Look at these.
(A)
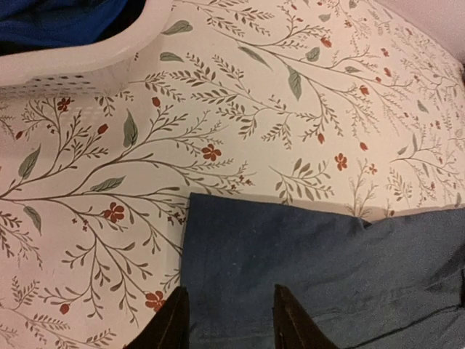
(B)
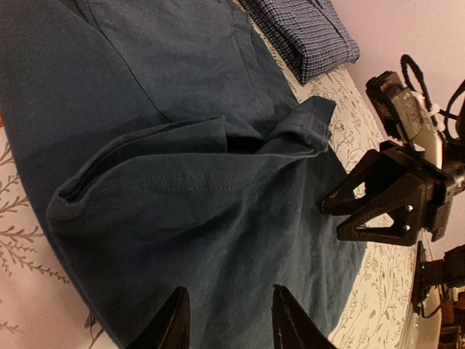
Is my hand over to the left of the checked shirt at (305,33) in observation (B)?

yes

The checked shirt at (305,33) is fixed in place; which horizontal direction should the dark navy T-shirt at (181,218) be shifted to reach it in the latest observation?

right

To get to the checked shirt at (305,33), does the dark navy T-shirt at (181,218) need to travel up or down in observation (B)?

up

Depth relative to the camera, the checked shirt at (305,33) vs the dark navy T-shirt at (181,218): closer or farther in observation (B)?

farther

